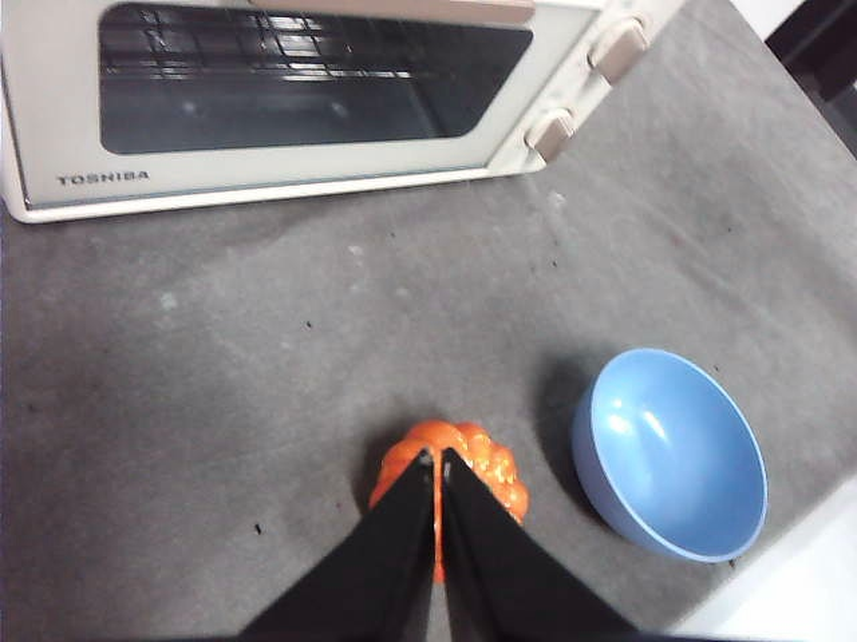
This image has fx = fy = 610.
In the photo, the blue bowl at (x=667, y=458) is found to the right of the gripper.
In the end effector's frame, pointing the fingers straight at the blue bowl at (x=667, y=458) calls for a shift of 16 centimeters right and 18 centimeters down.
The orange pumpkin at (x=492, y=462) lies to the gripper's right.
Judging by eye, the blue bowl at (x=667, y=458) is 44 centimeters from the camera.
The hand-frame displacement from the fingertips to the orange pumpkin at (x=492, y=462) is 3 centimeters right, 11 centimeters down and 18 centimeters forward.
